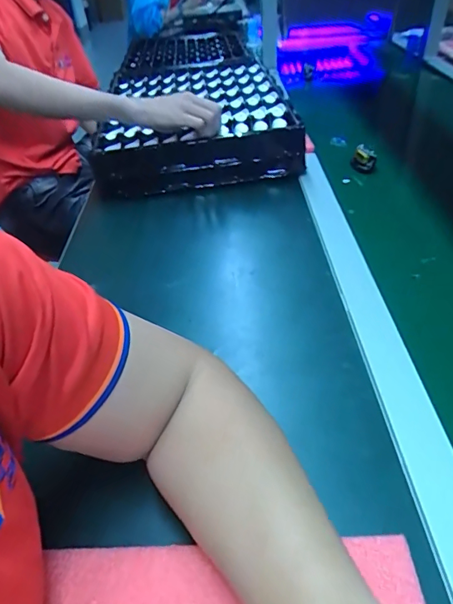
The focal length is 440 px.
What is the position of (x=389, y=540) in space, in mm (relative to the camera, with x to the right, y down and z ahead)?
(107, 156, 291)

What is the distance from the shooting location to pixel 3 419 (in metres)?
0.24

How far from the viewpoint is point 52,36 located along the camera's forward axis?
101.5 centimetres

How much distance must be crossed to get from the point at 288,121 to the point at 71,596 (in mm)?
668

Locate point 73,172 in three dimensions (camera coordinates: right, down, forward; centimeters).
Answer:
(-38.2, -32.3, 110.8)

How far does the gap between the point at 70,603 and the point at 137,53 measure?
1.33 metres

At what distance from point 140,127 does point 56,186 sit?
0.41m

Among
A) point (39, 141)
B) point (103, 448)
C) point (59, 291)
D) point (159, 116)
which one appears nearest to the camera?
point (59, 291)

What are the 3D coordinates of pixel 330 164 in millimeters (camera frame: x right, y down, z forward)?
(190, -252, 817)

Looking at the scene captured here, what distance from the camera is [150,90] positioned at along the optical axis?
959 mm

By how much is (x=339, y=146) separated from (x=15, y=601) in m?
0.80

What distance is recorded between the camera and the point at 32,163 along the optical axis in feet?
3.28

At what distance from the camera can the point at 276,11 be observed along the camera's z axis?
1.24 m

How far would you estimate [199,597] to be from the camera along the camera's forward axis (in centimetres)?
27.7

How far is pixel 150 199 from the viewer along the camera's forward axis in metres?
0.72

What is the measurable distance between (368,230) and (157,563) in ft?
2.23

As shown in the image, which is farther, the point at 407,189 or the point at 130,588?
the point at 407,189

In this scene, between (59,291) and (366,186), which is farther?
(366,186)

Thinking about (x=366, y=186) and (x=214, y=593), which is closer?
(x=214, y=593)

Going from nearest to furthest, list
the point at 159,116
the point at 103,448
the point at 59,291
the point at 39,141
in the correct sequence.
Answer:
the point at 59,291 < the point at 103,448 < the point at 159,116 < the point at 39,141

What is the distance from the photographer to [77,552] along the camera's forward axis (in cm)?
30.3

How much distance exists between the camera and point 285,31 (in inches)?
48.78

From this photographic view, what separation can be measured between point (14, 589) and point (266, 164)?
635 millimetres
